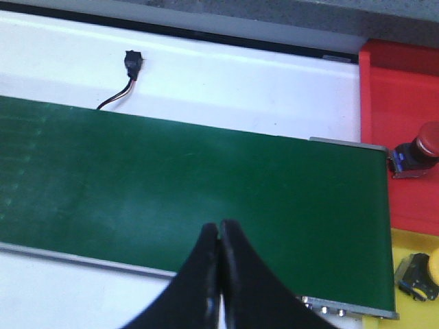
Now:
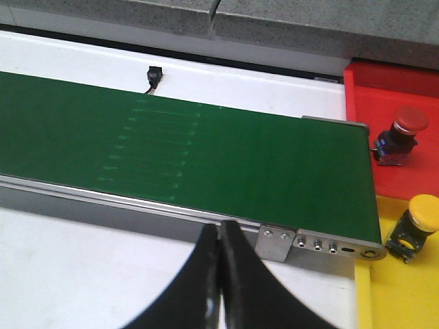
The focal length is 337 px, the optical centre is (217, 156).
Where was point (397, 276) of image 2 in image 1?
[404, 315]
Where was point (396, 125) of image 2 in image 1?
[419, 144]
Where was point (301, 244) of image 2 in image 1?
hidden
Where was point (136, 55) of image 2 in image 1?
[110, 31]
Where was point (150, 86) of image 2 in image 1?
[129, 79]
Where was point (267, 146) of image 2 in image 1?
[268, 183]
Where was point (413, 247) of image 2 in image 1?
[426, 296]
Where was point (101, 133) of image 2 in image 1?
[72, 174]
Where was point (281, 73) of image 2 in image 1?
[284, 51]
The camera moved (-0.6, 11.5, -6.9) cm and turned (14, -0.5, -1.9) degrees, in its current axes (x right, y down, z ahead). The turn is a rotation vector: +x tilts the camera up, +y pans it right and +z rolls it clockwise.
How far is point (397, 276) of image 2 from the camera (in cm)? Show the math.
In image 1: (404, 315)
Lens distortion: small
With the camera's turn undone = (404, 315) rotated by (-14, 0.5, 1.9) degrees = (433, 441)
Parallax in y = 441 - 276 = 165 px
Pixels from centre = 441 - 156 = 285 px
Depth = (focal length * move down - pixels from centre * move ahead) / parallax = (337 * 11.5 - 285 * (-6.9)) / 165 = (3875.5 - (-1966.5)) / 165 = 5842 / 165 = 35.4 cm
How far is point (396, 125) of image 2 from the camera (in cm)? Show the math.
In image 1: (419, 144)
Lens distortion: small
With the camera's turn undone = (419, 144) rotated by (-14, 0.5, 1.9) degrees = (427, 235)
Parallax in y = 235 - 125 = 110 px
Pixels from centre = 235 - 156 = 79 px
Depth = (focal length * move down - pixels from centre * move ahead) / parallax = (337 * 11.5 - 79 * (-6.9)) / 110 = (3875.5 - (-545.1)) / 110 = 4420.6 / 110 = 40.2 cm
